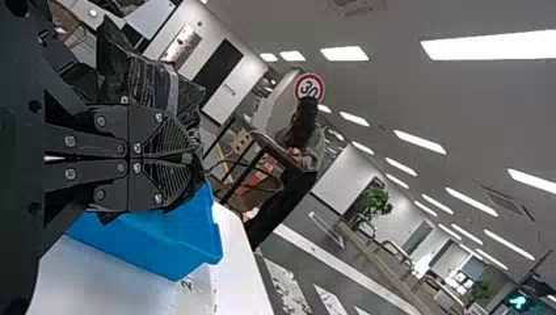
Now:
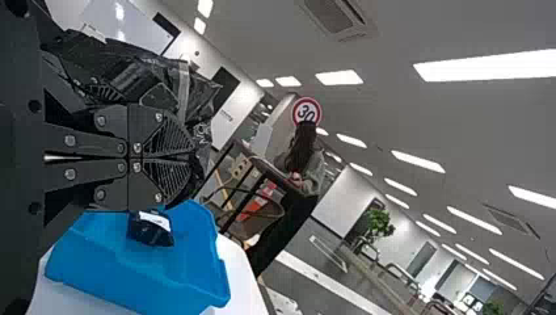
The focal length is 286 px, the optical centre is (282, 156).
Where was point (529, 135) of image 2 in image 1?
[533, 118]
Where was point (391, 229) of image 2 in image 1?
[389, 207]
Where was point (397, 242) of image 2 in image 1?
[395, 220]
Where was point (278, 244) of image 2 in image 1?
[277, 218]
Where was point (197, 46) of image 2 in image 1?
[200, 16]
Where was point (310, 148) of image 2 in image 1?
[311, 125]
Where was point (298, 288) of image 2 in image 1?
[295, 260]
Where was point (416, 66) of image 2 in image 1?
[423, 43]
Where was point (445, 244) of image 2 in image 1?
[441, 224]
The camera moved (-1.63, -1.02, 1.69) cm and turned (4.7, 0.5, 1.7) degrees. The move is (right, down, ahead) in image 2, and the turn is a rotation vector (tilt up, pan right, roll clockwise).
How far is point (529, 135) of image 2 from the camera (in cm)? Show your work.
Match in image 1: (533, 118)
Lens distortion: small
With the camera's turn undone = (533, 118) rotated by (-4.7, -0.5, -1.7) degrees = (526, 135)
Parallax in x = 526 - 529 = -3 px, too small to triangulate
Estimated depth ~ 265.1 cm
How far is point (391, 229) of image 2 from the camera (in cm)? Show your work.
Match in image 1: (389, 207)
Lens distortion: small
With the camera's turn undone = (389, 207) rotated by (-4.7, -0.5, -1.7) degrees = (390, 228)
Parallax in x = 390 - 391 = -1 px, too small to triangulate
Estimated depth ~ 601.1 cm
